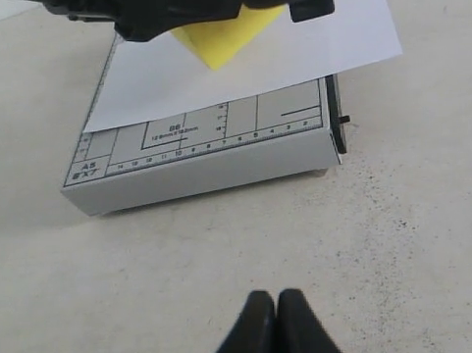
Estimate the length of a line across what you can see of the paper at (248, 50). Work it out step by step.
Physical span ≈ 21.3 cm
Endpoints: (101, 92), (388, 11)
Span in the image = sqrt((388 - 101)^2 + (92 - 11)^2) = 298 px
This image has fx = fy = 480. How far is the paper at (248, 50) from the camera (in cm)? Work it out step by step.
Depth = focal length * physical span / span in the image = 480 * 21.3 / 298 = 34.3 cm
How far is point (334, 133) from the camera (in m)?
0.272
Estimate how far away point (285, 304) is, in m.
0.106
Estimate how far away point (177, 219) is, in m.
0.314
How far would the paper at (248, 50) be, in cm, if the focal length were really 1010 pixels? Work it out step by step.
Depth = focal length * physical span / span in the image = 1010 * 21.3 / 298 = 72.2 cm
